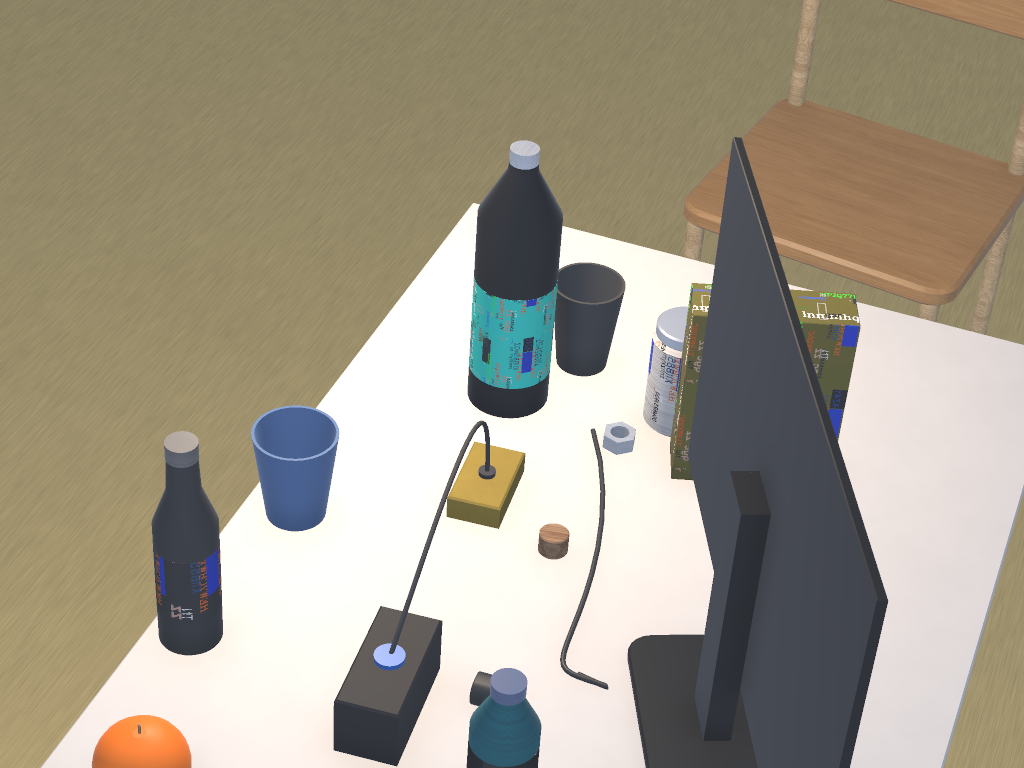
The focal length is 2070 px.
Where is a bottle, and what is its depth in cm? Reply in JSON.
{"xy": [514, 290], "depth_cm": 212.5}
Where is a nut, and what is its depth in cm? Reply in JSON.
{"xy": [619, 438], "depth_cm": 218.3}
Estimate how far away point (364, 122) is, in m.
4.181
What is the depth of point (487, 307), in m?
2.151
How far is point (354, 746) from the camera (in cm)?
182.3
